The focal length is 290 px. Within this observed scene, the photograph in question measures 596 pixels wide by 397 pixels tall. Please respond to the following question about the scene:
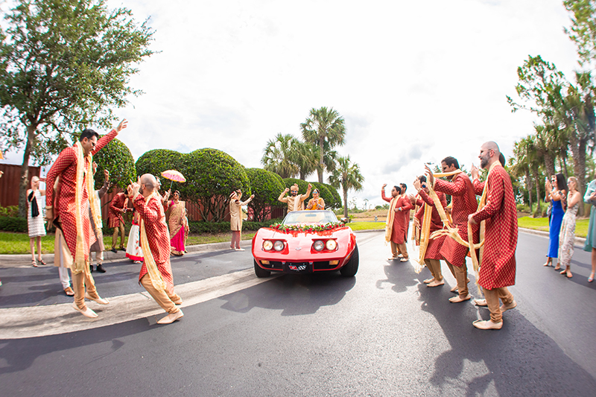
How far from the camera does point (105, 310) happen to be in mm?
3738

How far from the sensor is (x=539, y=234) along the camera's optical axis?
15758 mm

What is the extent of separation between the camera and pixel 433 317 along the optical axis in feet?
11.4

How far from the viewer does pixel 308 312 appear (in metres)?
3.68

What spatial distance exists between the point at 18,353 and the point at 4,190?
1541 centimetres

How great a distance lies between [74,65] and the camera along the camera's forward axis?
10773mm

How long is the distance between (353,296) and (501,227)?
2110 millimetres

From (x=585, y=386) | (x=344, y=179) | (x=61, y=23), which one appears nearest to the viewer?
(x=585, y=386)

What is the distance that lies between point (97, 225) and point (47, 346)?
1.57 m

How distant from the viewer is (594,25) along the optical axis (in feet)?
39.3

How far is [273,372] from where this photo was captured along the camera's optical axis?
233 centimetres

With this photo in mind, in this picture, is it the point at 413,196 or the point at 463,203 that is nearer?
the point at 463,203

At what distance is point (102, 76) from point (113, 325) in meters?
12.2

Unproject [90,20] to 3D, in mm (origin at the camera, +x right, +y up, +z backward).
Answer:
(-8173, 7014, -11562)

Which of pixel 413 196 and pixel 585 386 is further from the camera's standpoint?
pixel 413 196

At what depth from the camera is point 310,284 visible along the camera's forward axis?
500 cm

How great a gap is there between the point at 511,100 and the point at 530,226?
10800mm

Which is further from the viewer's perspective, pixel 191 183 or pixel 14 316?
pixel 191 183

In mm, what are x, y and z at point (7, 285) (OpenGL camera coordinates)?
(-4491, -1349, -4543)

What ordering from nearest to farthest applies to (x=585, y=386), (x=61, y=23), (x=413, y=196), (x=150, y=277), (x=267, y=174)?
(x=585, y=386)
(x=150, y=277)
(x=413, y=196)
(x=61, y=23)
(x=267, y=174)

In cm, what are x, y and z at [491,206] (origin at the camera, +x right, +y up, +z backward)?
(208, -9, -316)

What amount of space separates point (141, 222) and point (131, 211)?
283 inches

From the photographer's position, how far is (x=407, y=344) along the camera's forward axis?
2.80 meters
